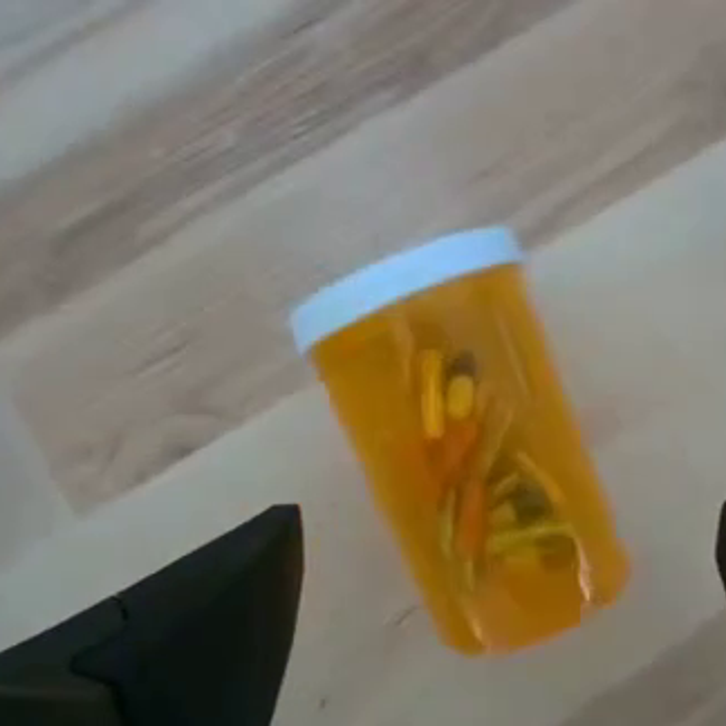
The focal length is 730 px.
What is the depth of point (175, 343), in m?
0.161
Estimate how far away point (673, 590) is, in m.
0.159
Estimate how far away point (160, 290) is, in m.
0.161
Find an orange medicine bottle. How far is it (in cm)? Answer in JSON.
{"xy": [460, 458], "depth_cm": 13.2}
